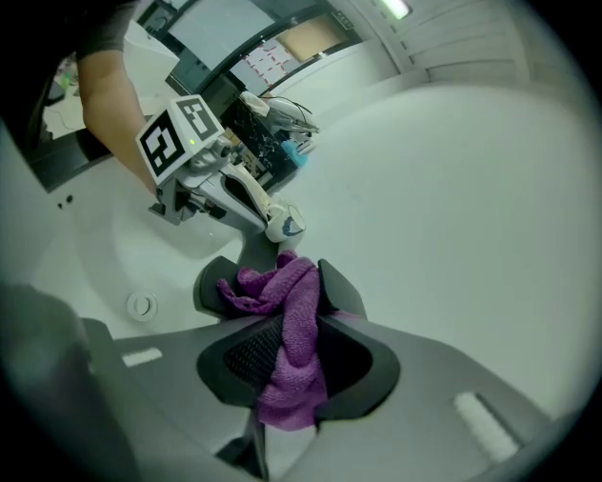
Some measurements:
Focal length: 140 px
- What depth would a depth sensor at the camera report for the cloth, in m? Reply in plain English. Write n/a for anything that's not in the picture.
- Depth: 0.107 m.
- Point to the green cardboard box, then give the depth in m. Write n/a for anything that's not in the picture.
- n/a
